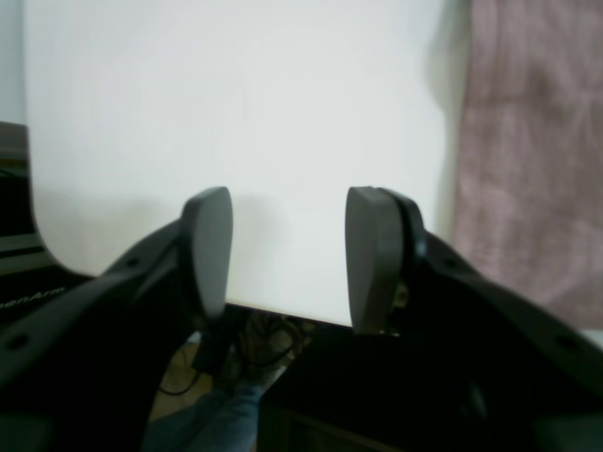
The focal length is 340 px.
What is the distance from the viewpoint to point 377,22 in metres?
0.146

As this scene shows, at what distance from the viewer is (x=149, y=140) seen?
0.215 metres

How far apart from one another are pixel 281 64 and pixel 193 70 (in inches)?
2.30

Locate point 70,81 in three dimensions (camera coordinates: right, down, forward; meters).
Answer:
(-0.166, -0.103, 0.241)

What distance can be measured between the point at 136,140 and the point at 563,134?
0.224m

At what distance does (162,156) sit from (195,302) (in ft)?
0.492

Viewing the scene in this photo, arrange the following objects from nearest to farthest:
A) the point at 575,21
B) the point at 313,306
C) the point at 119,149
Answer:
the point at 575,21, the point at 313,306, the point at 119,149

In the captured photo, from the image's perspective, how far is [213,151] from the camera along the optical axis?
0.633ft

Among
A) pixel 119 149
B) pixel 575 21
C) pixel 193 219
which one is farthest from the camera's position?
pixel 119 149

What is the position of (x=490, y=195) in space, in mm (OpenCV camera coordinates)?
(73, -12, 133)

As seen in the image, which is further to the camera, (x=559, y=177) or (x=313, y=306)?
(x=313, y=306)

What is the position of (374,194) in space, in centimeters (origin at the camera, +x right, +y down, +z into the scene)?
(2.0, -0.8, 9.3)

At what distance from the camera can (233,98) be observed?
18.3 cm

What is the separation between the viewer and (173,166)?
208 millimetres

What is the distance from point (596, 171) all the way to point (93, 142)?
0.279 metres

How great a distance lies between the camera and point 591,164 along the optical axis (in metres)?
0.119

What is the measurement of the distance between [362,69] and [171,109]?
0.117m

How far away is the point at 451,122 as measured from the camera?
137mm

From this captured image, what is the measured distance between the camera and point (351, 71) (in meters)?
0.153

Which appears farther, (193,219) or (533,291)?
(533,291)

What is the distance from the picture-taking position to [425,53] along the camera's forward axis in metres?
0.139

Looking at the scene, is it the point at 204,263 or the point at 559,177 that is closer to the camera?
the point at 204,263

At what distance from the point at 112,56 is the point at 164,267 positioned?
20.8 cm
